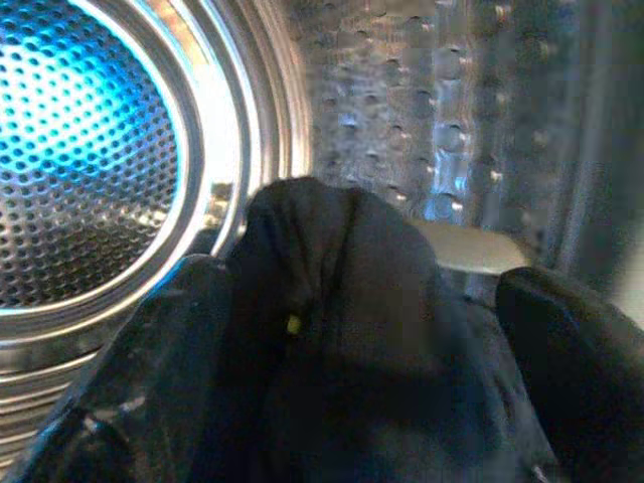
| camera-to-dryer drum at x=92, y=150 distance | 43.9 centimetres |
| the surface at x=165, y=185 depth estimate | 48.2 centimetres |
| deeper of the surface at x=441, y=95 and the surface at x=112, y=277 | The surface at x=112, y=277 |
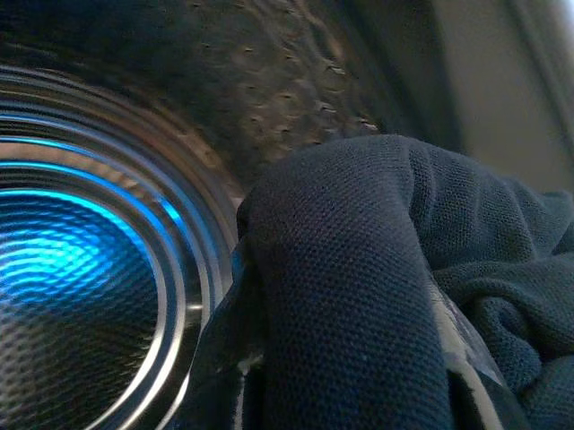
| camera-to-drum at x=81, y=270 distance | 47.2 centimetres |
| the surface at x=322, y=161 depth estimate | 6.8 centimetres |
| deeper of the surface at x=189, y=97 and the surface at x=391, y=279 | The surface at x=189, y=97 |
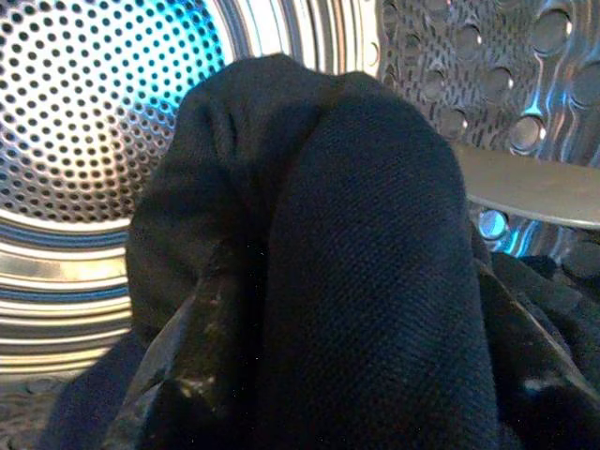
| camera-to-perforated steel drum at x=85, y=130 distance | 39.6 centimetres |
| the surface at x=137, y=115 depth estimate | 41.1 centimetres |
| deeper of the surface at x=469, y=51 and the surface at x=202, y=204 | The surface at x=469, y=51 |
